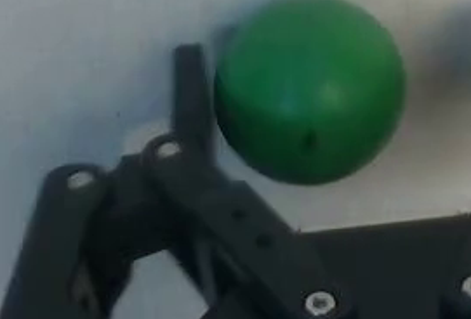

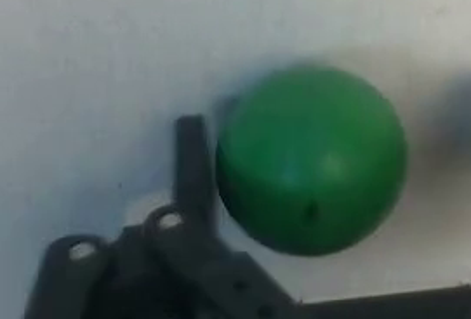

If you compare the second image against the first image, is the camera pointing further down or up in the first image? down
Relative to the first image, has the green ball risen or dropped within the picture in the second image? dropped
